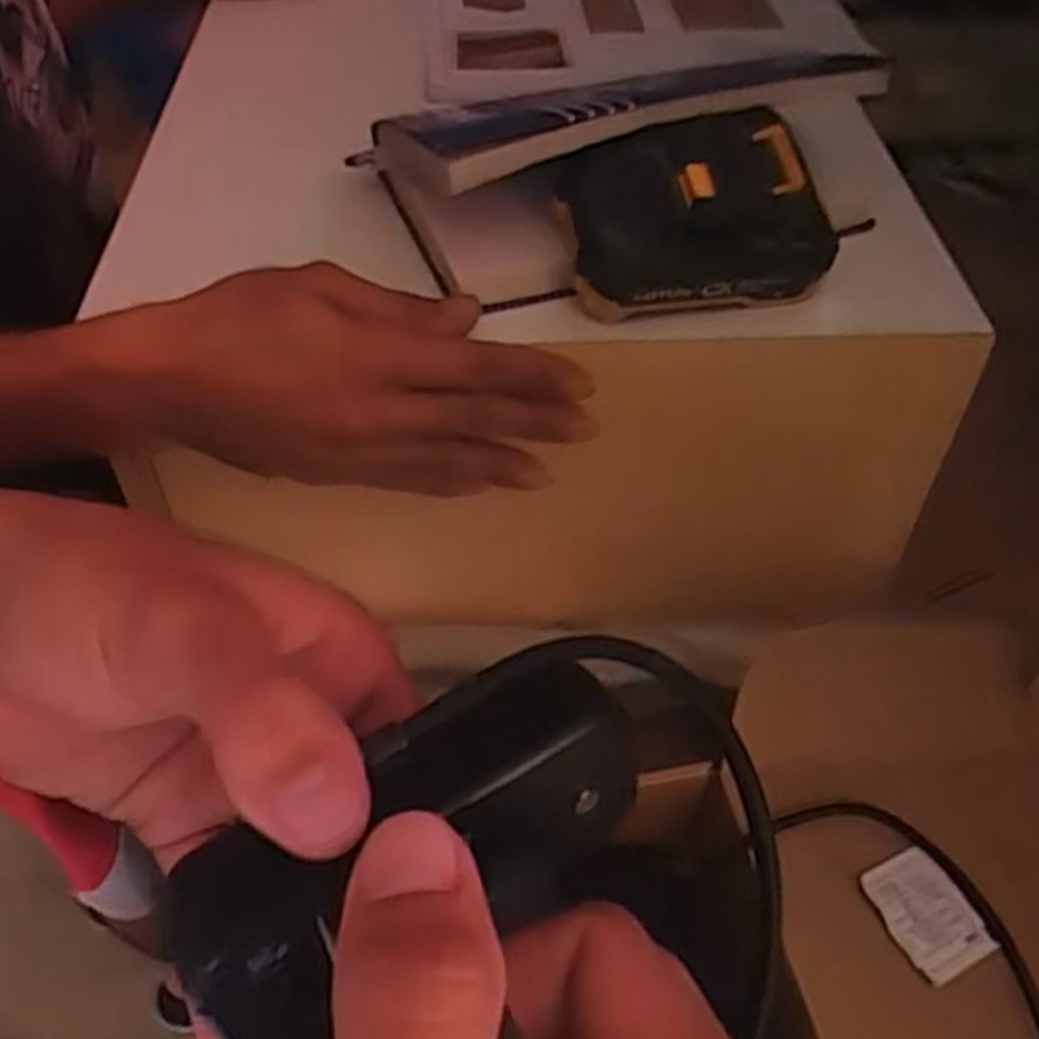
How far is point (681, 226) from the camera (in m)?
0.409
